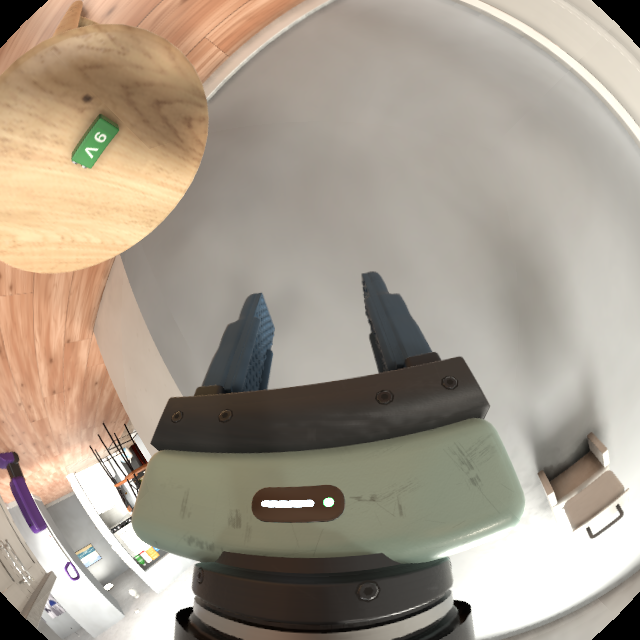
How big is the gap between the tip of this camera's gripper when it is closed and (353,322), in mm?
201

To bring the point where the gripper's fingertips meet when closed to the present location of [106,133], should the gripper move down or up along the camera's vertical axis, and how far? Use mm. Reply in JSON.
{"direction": "up", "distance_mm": 149}

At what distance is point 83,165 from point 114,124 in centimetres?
4.6

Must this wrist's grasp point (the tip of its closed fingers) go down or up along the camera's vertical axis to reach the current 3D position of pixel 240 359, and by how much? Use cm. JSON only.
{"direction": "down", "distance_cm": 2.7}

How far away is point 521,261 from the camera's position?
0.823 feet

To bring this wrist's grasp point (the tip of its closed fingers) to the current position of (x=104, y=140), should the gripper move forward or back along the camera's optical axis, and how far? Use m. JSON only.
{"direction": "back", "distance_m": 0.032}

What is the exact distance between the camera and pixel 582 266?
210 mm

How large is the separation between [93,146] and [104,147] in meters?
0.01

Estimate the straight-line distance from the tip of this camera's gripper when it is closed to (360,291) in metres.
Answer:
0.20

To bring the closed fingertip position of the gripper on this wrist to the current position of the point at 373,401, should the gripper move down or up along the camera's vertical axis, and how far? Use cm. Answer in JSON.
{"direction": "down", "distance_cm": 3.1}

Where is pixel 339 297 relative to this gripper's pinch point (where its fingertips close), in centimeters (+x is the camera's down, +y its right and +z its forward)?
(-2.1, 3.0, 19.8)

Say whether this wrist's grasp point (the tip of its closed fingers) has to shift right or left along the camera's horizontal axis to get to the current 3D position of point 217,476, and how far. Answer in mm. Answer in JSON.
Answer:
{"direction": "left", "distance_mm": 21}

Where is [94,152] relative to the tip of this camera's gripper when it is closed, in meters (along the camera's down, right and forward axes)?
(-0.137, -0.196, -0.031)

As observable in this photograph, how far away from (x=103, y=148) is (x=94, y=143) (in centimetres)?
1.2

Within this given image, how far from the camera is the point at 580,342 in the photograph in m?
0.22

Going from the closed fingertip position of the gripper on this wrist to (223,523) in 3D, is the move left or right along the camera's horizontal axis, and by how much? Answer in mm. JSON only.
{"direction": "left", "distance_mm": 17}

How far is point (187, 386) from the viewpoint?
1.659ft

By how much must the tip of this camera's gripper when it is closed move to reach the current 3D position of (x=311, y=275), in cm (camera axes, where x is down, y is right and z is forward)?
(-5.4, -1.0, 21.0)

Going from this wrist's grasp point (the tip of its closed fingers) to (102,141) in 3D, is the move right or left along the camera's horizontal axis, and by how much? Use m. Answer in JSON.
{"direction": "left", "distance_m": 0.186}

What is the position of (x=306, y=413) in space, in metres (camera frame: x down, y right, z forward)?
(0.023, -0.003, 0.060)
